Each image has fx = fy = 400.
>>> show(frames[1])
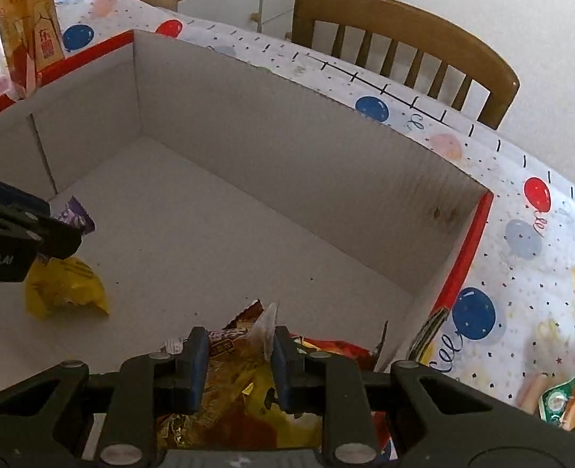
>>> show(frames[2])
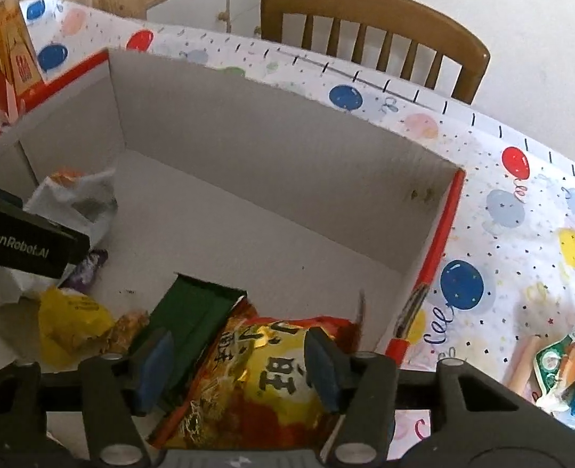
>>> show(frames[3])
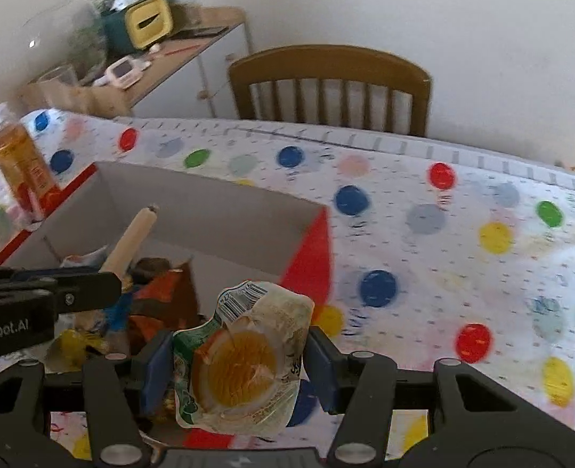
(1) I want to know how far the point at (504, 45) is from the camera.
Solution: The estimated depth of the point at (504, 45) from the camera is 88.8 cm.
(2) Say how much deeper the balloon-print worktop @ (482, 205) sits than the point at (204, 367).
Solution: Seen from the camera, the balloon-print worktop @ (482, 205) lies further off than the point at (204, 367) by about 32.1 cm.
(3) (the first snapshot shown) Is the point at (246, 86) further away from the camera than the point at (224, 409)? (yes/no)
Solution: yes
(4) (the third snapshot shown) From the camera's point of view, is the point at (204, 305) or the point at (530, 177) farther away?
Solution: Comparing the point at (204, 305) and the point at (530, 177), the more distant object is the point at (530, 177).
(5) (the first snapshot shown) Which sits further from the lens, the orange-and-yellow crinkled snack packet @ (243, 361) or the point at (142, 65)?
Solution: Between the point at (142, 65) and the orange-and-yellow crinkled snack packet @ (243, 361), the object deeper in the scene is the point at (142, 65).
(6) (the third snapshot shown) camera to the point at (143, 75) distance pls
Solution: The estimated depth of the point at (143, 75) from the camera is 80.5 cm.
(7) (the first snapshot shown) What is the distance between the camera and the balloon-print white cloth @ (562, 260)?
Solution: From where the picture was taken, the balloon-print white cloth @ (562, 260) is about 31.7 cm away.
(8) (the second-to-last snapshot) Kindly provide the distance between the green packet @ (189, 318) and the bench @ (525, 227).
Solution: A string stretched from the green packet @ (189, 318) to the bench @ (525, 227) would measure 30.7 cm.
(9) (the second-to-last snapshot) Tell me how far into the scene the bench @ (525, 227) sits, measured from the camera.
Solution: Measured from the camera, the bench @ (525, 227) is 32.9 cm away.
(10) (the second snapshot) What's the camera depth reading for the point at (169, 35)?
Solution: Looking through the camera, the point at (169, 35) is about 46.7 cm away.
